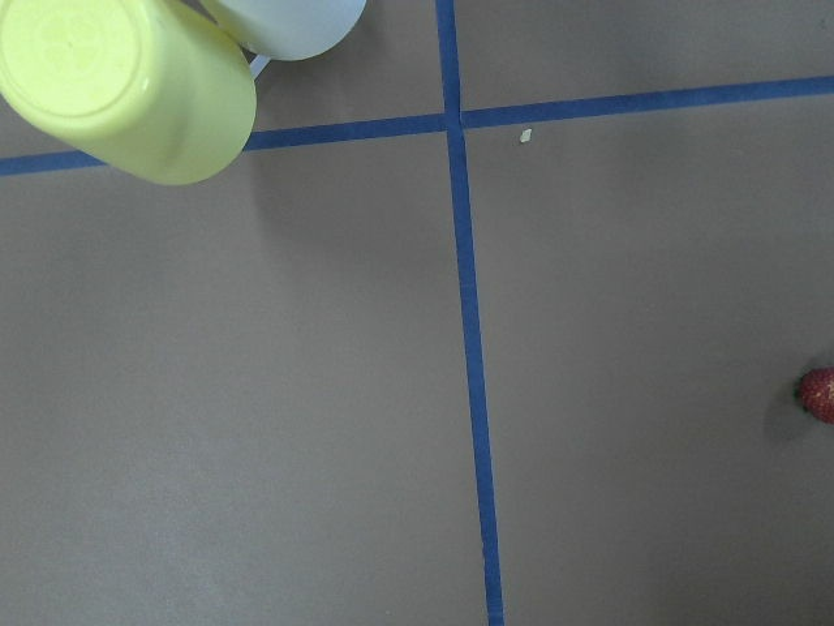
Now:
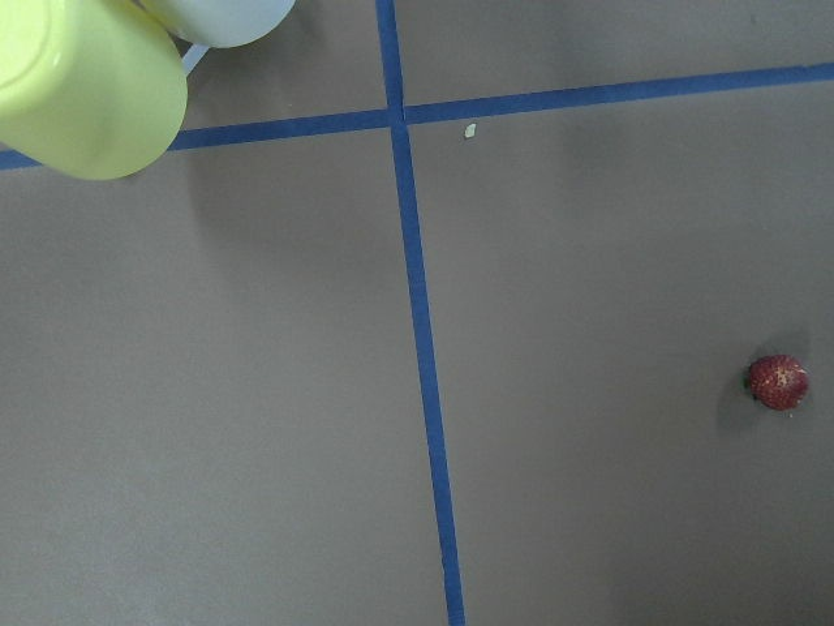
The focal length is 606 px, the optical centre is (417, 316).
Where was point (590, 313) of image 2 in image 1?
[639, 319]
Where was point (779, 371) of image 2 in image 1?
[831, 384]
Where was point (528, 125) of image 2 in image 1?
[584, 131]
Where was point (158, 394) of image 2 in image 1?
[220, 381]
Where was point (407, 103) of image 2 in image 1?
[464, 108]
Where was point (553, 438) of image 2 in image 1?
[596, 440]
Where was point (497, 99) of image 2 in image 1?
[553, 104]
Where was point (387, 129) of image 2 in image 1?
[444, 133]
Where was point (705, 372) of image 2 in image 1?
[754, 381]
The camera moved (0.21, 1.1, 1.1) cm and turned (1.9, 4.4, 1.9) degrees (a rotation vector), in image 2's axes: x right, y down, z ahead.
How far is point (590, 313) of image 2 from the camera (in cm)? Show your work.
Same point in image 1: (639, 319)
Lens distortion: small
Without the rotation = (639, 319) rotated by (-1.9, -4.4, -1.9) degrees = (588, 332)
Disparity in y = 332 - 313 = 19 px
Pixels from centre = 332 - 316 = 16 px
Depth = (focal length * move down - pixels from centre * move ahead) / disparity = (606 * 1.1 - 16 * 1.1) / 19 = (666.6 - 17.6) / 19 = 649 / 19 = 34.2 cm
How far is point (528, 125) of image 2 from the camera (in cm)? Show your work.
Same point in image 1: (584, 131)
Lens distortion: small
Without the rotation = (584, 131) rotated by (-1.9, -4.4, -1.9) degrees = (528, 151)
Disparity in y = 151 - 125 = 26 px
Pixels from centre = 151 - 316 = -165 px
Depth = (focal length * move down - pixels from centre * move ahead) / disparity = (606 * 1.1 - (-165) * 1.1) / 26 = (666.6 - (-181.5)) / 26 = 848.1 / 26 = 32.6 cm
